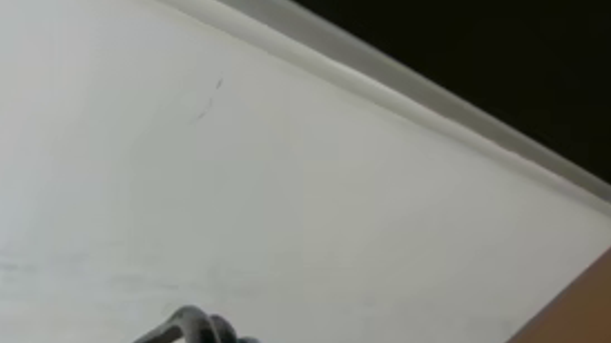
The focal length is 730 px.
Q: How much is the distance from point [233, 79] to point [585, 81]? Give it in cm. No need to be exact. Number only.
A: 68
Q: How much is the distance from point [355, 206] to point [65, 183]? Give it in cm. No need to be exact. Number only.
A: 29
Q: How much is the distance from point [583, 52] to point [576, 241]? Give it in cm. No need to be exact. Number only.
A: 27
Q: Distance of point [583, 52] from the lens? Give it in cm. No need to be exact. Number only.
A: 98
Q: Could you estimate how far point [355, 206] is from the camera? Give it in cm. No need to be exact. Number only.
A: 66
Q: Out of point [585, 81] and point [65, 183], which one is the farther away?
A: point [585, 81]
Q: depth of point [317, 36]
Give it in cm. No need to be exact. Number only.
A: 52
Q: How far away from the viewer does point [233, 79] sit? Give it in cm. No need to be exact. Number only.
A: 47
